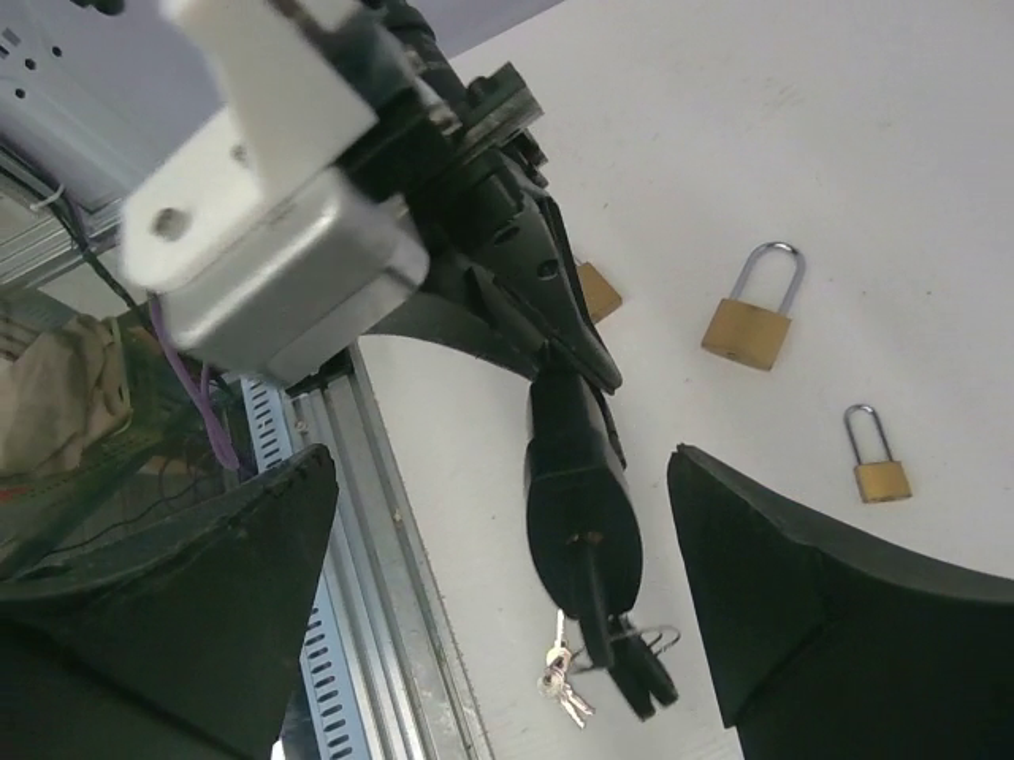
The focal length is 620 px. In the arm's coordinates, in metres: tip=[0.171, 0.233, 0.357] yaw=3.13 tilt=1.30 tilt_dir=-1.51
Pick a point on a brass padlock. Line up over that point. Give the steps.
Brass padlock: pixel (745, 333)
Where the gripper would land: (512, 467)
Gap right in the picture: about 0.114 m
Gap up in the picture: about 0.189 m
Picture right, in the arm's axes = (cos(yaw), sin(yaw)) = (cos(3.13), sin(3.13)) = (-1.000, 0.012)
Picture up, in the arm's axes = (-sin(yaw), cos(yaw)) = (-0.012, -1.000)
Move = gap right * picture right + gap up * picture up = 0.114 * (-1.000, 0.012) + 0.189 * (-0.012, -1.000) = (-0.116, -0.188) m
Goal = tip + move = (0.171, 0.233) + (-0.116, -0.188) = (0.055, 0.045) m
Distance to move = sqrt((-0.116)^2 + (-0.188)^2) = 0.221 m
Lined up to begin with (within 0.02 m)? 0.221 >= 0.02, so no
